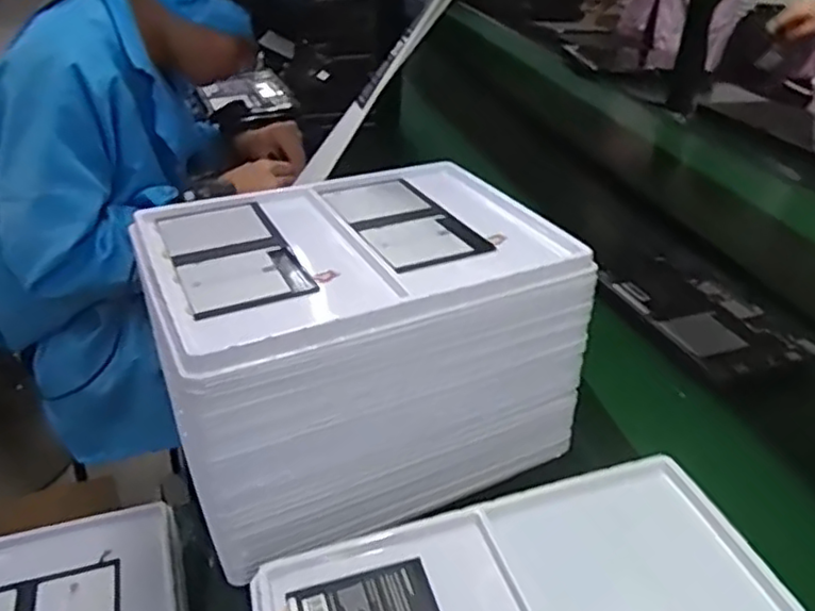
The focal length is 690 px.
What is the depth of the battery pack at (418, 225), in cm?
62.6
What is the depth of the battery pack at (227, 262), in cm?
56.3
